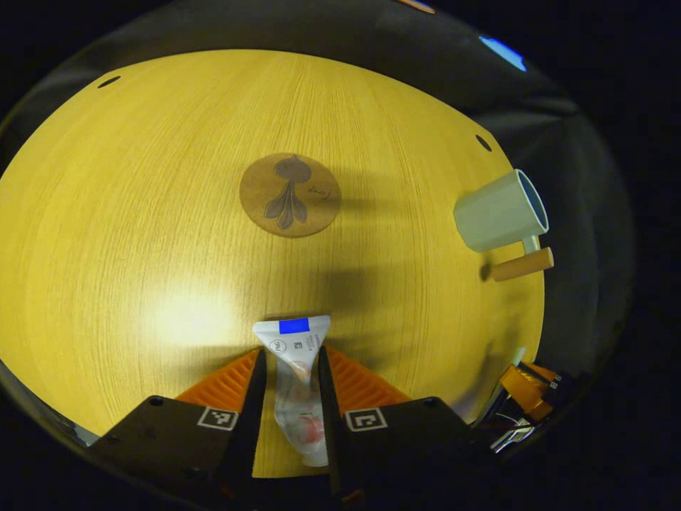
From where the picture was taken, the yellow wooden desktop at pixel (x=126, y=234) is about 117 millimeters away.
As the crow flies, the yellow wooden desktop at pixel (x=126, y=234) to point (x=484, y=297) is 385 millimeters.
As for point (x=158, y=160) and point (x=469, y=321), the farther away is point (x=469, y=321).
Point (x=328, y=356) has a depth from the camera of 137 millimeters.
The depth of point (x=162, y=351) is 111 millimeters.
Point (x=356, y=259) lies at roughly 188 millimeters from the camera.
